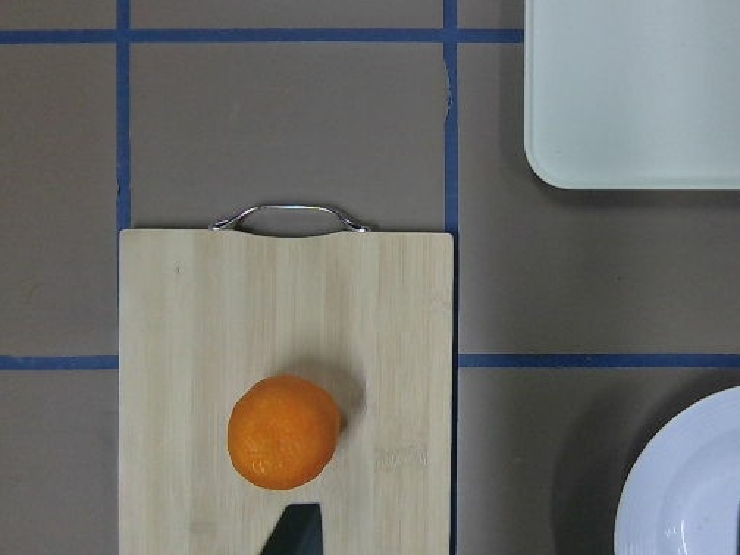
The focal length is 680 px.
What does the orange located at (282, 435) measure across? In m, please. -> 0.069 meters
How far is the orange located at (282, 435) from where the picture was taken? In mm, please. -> 425 millimeters
